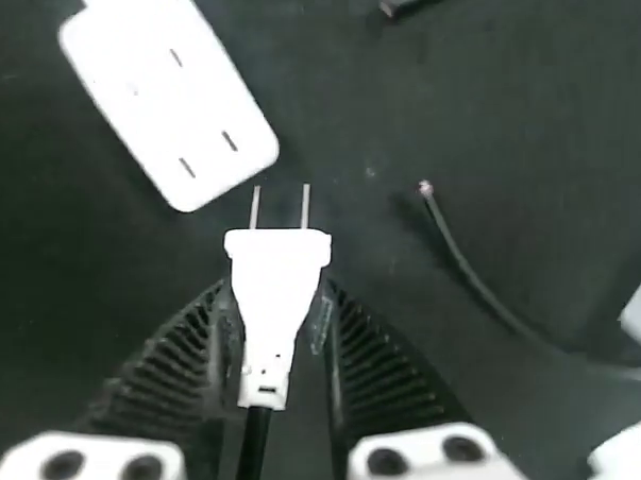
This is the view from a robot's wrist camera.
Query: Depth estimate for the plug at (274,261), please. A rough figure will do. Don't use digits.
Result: eleven centimetres
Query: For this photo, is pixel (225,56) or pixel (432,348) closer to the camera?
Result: pixel (225,56)
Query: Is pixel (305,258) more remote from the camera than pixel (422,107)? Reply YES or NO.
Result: NO
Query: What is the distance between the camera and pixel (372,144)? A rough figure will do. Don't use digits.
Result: fourteen centimetres
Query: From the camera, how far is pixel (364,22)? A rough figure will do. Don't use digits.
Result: thirteen centimetres
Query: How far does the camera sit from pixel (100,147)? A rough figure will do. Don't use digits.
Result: thirteen centimetres
